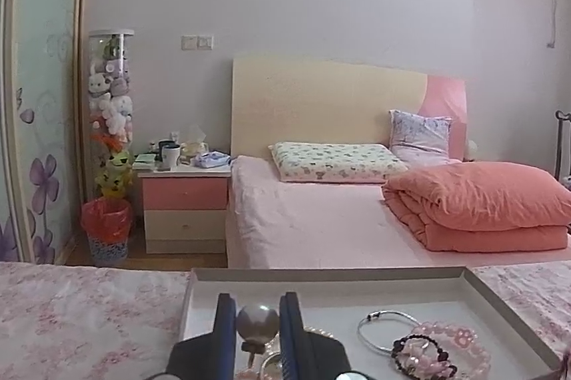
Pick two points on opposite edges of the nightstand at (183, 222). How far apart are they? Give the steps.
Real span ≈ 45.8 cm
Opposite edges: (183, 166), (184, 253)
Span in pixels = sqrt((184 - 183)^2 + (253 - 166)^2) = 87 px
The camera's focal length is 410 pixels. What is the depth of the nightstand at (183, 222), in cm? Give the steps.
Depth = focal length * real span / span in pixels = 410 * 45.8 / 87 = 215.8 cm
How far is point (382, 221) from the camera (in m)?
1.516
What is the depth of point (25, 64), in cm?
142.9
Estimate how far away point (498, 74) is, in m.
2.382
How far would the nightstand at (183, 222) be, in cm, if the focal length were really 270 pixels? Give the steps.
Depth = focal length * real span / span in pixels = 270 * 45.8 / 87 = 142.1 cm
